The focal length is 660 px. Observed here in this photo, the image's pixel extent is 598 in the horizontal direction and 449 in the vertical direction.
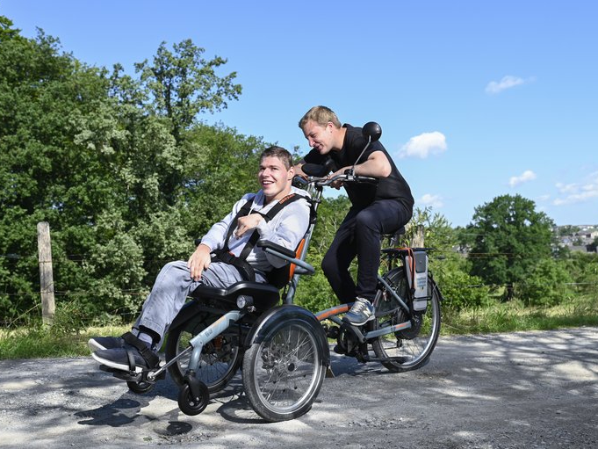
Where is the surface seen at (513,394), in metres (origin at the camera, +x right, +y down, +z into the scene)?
(1.46, 1.16, 4.49)

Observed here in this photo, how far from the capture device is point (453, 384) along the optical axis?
4.83 metres

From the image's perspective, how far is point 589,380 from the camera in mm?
4994

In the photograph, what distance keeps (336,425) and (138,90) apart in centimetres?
3081

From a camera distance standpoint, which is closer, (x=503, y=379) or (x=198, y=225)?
(x=503, y=379)

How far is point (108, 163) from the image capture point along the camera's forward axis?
33224mm

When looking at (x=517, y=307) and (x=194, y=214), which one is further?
(x=194, y=214)

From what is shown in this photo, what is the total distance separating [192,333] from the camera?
4.14 meters

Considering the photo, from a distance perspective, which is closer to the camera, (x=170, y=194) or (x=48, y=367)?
(x=48, y=367)

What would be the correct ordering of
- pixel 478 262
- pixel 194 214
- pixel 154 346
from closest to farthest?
pixel 154 346
pixel 194 214
pixel 478 262

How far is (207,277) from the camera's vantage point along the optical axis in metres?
3.80

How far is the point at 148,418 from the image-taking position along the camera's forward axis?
3812 millimetres

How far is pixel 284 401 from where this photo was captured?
4.03m

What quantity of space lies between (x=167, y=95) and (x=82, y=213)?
24.3ft

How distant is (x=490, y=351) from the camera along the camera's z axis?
6435mm

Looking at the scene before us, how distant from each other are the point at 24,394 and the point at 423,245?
6470 mm

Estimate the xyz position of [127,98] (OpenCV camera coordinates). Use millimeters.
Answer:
(-8474, -6214, 32602)

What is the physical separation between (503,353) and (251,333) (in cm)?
343

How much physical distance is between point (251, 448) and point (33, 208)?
106ft

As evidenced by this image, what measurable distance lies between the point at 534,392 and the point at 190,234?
3034 cm

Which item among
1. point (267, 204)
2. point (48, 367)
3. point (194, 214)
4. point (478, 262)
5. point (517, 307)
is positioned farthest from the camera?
point (478, 262)

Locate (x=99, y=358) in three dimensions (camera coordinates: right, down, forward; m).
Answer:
(-1.02, 0.69, 3.38)

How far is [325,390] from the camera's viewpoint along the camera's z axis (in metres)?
4.58
